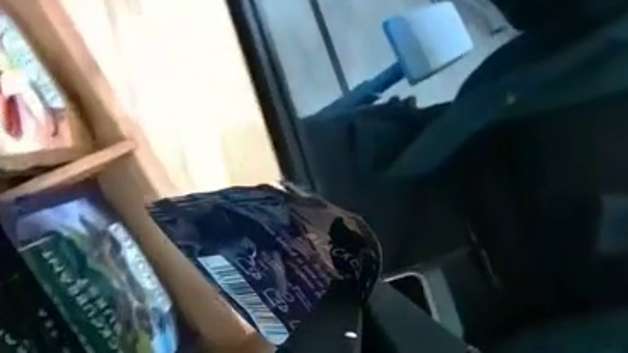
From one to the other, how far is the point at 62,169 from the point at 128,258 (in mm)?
33

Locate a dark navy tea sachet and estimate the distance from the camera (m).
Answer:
(268, 254), 0.113 m

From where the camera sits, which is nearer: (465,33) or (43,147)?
(43,147)

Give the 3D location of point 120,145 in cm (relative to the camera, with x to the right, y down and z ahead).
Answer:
(-6.2, -1.0, 17.5)

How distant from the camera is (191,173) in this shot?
265 millimetres

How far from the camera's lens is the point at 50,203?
0.149 m

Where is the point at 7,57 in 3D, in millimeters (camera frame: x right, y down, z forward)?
(-83, -32, 149)

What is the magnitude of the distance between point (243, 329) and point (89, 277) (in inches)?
2.24

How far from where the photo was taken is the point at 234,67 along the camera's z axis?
1.064 feet

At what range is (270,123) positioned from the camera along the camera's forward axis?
331mm

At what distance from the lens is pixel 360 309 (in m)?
0.085

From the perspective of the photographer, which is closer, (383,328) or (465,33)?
(383,328)

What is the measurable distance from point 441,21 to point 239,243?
0.828 meters

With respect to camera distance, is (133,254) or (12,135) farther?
(133,254)

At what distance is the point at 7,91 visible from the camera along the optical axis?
5.51 inches

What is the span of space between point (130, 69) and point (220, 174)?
66 mm

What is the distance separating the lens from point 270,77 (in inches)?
13.47

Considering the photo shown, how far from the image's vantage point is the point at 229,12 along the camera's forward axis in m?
0.342
